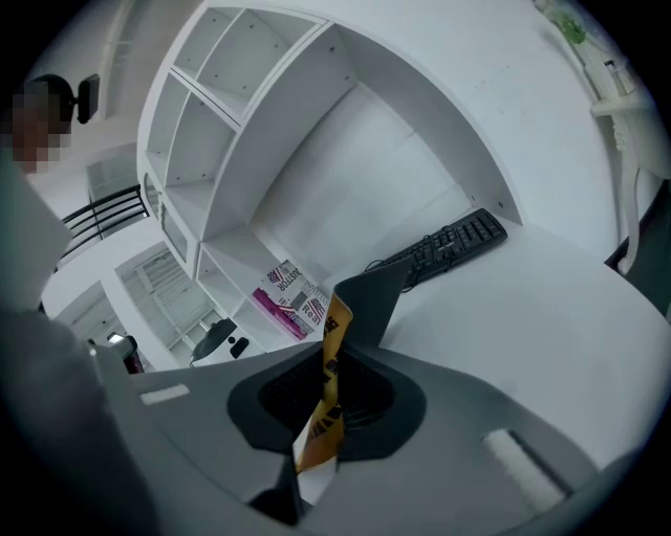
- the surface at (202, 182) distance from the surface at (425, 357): 977 millimetres
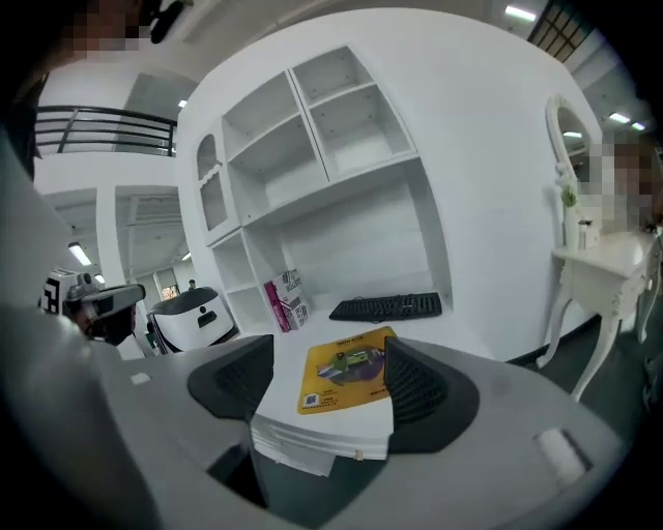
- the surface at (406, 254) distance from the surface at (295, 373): 647 millimetres
